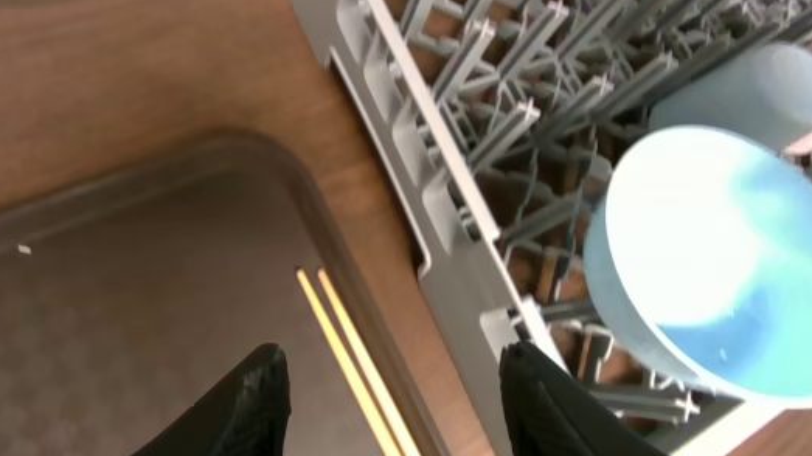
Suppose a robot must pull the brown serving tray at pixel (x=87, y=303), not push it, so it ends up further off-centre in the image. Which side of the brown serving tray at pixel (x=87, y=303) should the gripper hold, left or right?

left

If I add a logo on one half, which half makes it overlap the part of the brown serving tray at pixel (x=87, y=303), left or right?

left

